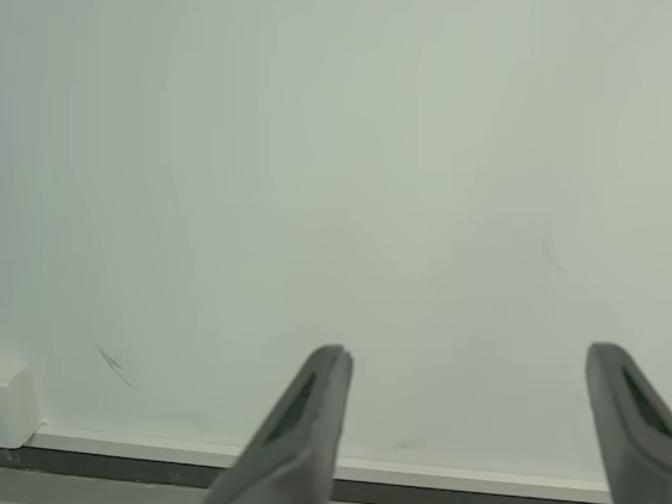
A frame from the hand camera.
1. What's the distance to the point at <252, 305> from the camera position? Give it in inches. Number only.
25.5
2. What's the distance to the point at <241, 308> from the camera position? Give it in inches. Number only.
25.6
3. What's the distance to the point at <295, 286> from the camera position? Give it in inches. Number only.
24.8
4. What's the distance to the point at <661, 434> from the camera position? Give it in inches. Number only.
2.9
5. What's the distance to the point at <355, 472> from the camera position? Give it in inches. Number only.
27.4
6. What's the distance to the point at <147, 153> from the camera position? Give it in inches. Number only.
23.8
